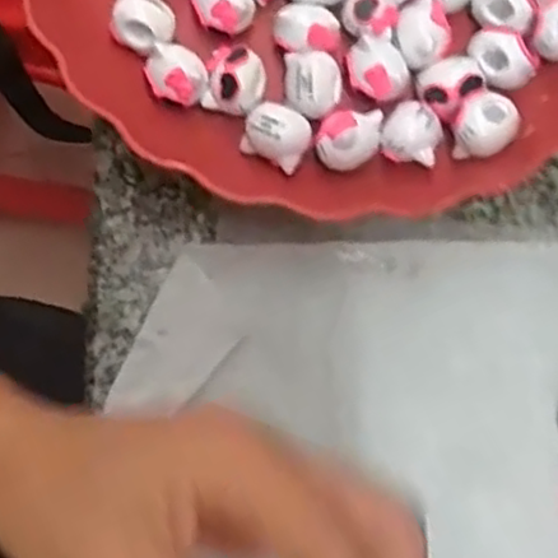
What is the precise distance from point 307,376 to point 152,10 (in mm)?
151

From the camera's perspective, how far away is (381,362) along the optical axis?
30.0 centimetres

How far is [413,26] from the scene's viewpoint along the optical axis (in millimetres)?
322

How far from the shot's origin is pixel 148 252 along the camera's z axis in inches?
12.42

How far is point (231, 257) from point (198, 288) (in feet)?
0.056

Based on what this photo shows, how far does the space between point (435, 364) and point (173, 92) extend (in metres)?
0.139

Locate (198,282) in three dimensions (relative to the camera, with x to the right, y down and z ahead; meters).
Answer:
(-0.030, 0.000, 0.304)

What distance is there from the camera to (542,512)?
0.998 feet

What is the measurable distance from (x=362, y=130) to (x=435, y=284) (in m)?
0.063

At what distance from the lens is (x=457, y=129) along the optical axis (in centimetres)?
30.3

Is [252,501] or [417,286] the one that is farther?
[417,286]

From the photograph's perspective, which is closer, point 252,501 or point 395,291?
point 252,501

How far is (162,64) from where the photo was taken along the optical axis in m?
0.309

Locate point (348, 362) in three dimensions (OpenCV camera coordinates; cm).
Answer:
(2.4, 2.8, 30.0)

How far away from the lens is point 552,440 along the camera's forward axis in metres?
0.305

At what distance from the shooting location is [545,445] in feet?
0.998

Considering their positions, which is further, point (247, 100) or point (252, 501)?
point (247, 100)

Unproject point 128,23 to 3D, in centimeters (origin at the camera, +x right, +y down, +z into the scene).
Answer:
(-5.9, -10.0, 31.0)

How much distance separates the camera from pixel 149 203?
1.044 ft

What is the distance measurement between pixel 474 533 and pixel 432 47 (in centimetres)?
17.6

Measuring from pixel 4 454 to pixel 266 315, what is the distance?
11.5cm
